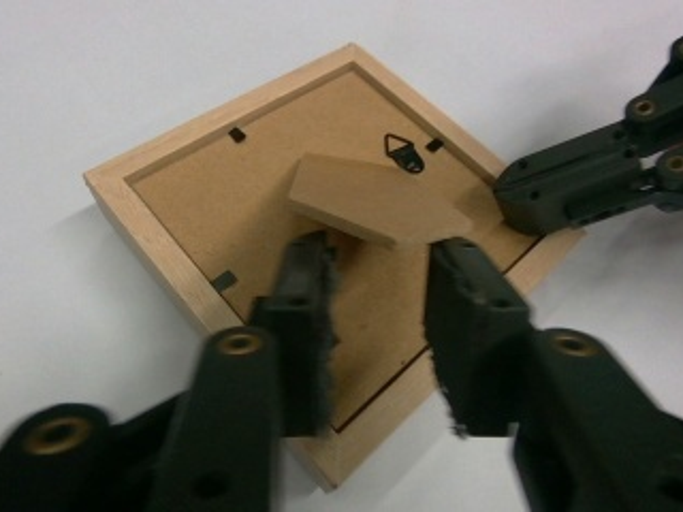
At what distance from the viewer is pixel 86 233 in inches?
6.66

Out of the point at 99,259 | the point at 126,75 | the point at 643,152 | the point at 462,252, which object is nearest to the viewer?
the point at 462,252

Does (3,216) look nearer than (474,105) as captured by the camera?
Yes

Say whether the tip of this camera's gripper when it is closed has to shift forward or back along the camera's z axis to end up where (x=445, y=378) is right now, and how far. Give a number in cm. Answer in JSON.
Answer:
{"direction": "back", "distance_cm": 2.4}

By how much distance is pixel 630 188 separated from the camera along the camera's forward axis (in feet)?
0.45

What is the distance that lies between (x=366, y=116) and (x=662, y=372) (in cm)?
14.7

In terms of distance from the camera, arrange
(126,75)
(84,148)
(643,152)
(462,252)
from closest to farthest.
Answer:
(462,252)
(643,152)
(84,148)
(126,75)

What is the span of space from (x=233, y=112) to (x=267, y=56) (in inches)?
3.08

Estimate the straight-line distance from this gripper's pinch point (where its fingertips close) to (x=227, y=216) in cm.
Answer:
6.1

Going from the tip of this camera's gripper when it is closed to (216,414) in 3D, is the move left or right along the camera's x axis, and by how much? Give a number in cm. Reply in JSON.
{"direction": "left", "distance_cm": 2.3}

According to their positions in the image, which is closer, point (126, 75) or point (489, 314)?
point (489, 314)

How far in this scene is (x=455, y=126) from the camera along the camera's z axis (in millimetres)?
177

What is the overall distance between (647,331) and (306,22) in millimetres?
217

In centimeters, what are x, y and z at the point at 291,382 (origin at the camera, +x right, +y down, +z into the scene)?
(-0.9, 2.2, 7.9)

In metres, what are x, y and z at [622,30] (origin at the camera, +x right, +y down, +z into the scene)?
(0.170, -0.137, 0.281)

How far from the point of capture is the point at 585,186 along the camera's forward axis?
0.440 ft

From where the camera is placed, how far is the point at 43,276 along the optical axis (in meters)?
0.16

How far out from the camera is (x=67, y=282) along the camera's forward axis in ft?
0.52

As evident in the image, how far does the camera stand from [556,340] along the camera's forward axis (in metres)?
0.07

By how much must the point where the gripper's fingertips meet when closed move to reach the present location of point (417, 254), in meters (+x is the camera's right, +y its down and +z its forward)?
(0.016, -0.008, 0.037)

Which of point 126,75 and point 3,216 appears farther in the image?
point 126,75

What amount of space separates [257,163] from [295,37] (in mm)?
112

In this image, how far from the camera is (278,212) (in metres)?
0.15

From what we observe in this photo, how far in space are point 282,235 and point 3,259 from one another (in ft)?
0.33

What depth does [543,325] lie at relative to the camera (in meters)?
0.18

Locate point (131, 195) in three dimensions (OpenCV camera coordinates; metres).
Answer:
(-0.066, -0.019, 0.143)

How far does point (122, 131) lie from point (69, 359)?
9.9cm
